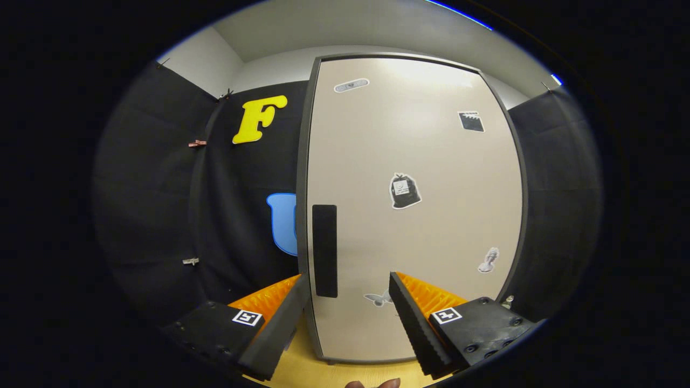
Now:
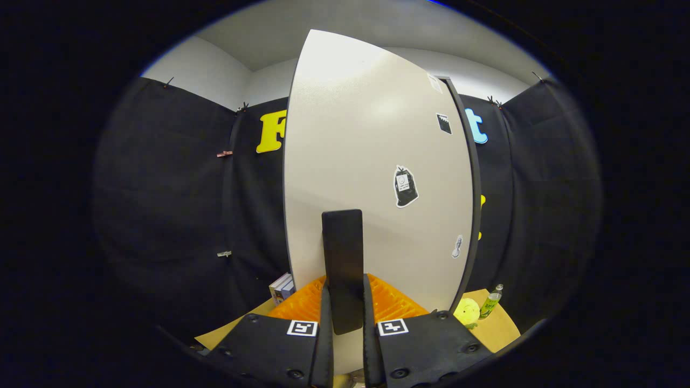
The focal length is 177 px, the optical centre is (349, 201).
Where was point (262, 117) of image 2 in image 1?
[245, 104]
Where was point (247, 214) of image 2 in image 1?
[216, 213]
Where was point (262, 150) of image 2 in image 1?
[239, 140]
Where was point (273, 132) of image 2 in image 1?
[254, 121]
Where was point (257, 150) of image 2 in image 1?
[234, 140]
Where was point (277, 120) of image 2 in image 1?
[262, 108]
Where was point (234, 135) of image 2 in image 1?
[211, 123]
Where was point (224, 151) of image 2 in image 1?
[197, 140]
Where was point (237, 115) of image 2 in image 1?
[219, 102]
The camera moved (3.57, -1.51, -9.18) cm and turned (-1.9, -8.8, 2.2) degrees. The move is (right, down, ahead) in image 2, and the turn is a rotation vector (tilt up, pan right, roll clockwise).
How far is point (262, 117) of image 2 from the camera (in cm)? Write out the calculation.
Match in image 1: (245, 104)
Lens distortion: too large to triangulate
Depth by eye ≈ 85.6 cm
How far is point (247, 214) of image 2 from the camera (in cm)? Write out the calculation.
Match in image 1: (216, 213)
Lens distortion: too large to triangulate
Depth by eye ≈ 86.2 cm
